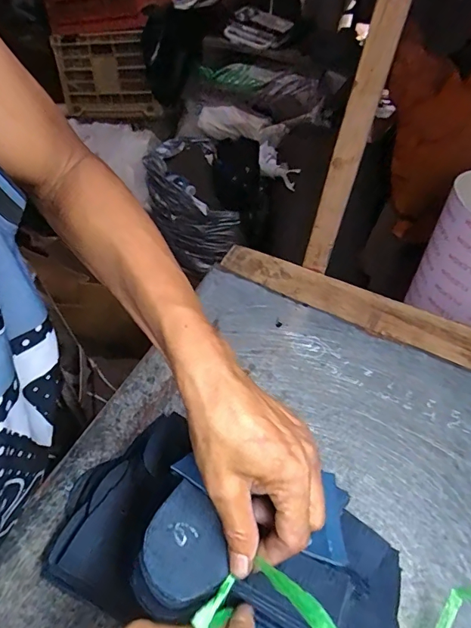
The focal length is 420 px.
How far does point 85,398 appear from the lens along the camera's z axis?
1480 millimetres

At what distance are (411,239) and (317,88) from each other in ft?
1.98

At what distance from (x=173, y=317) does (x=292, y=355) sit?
0.32 m

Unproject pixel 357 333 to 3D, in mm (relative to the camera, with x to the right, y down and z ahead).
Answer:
(174, 27, 607)

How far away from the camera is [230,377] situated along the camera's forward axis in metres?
0.28

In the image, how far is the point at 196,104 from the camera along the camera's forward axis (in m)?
1.50

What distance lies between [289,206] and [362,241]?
34.2 cm

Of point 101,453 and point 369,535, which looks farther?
point 101,453

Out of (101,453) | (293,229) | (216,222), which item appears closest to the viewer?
(101,453)

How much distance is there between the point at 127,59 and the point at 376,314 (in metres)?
1.47

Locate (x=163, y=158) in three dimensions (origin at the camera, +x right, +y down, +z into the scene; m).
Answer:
(-0.262, -0.568, 1.521)

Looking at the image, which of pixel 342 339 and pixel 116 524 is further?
pixel 342 339

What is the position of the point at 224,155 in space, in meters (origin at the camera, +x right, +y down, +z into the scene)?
(-0.036, -0.534, 1.405)

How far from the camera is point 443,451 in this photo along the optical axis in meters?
0.51

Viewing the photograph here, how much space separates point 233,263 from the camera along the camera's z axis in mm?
693

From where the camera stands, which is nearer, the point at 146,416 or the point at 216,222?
the point at 146,416

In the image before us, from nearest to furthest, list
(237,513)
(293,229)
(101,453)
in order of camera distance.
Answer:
(237,513) → (101,453) → (293,229)

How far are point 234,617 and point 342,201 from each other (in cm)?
50.5

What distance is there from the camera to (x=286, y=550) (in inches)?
10.36

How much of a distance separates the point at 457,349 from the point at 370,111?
0.36 m

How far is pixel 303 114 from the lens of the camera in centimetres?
145.6

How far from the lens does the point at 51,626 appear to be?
1.182 feet

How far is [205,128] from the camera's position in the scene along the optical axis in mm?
1542
